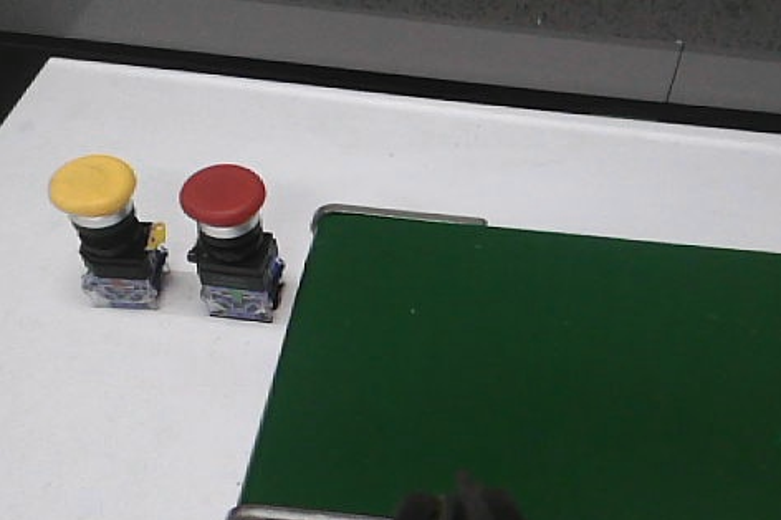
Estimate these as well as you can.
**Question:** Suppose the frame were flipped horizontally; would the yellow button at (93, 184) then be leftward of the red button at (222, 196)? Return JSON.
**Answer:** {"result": "no"}

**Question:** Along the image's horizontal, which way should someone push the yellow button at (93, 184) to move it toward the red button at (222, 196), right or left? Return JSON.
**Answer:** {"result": "right"}

